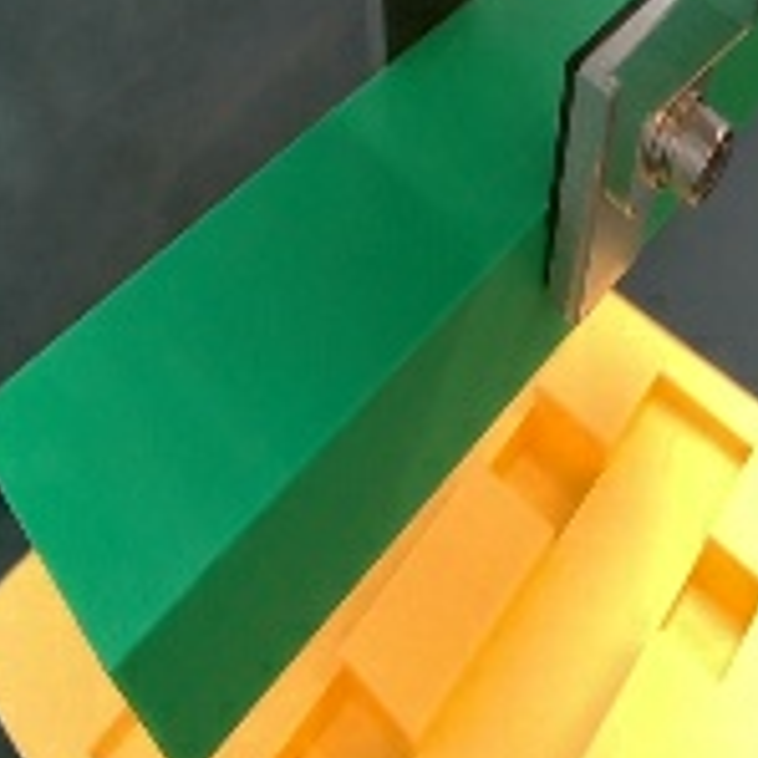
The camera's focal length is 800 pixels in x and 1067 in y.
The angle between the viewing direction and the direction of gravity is 37 degrees.
